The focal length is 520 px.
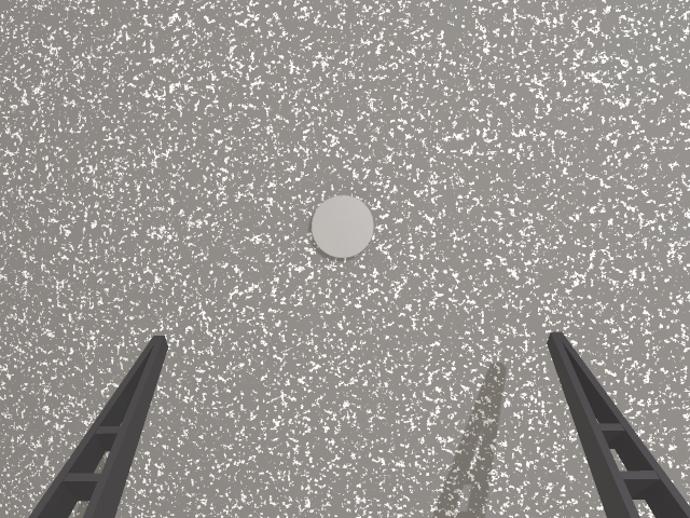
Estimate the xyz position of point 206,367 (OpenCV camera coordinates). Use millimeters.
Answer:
(-43, 33, 162)

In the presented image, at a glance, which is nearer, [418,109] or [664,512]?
[664,512]

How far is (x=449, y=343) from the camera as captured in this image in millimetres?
153

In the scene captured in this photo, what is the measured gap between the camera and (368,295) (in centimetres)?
15.6

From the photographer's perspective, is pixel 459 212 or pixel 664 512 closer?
pixel 664 512

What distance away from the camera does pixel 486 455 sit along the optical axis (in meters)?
0.152

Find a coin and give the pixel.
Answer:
[343,227]

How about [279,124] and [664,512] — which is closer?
[664,512]

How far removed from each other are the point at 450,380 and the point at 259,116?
98mm

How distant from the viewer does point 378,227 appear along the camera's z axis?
0.511 ft

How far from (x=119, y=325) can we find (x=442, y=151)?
0.372 ft

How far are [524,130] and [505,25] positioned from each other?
0.031 meters

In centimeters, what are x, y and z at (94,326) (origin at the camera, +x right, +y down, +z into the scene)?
(-8.0, 2.1, 16.6)

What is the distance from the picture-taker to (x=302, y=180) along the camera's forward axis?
6.24 inches

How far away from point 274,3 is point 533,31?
77 mm

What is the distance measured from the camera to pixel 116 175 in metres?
0.166

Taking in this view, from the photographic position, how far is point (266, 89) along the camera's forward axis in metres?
0.160

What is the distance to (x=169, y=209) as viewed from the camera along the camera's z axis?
0.164m
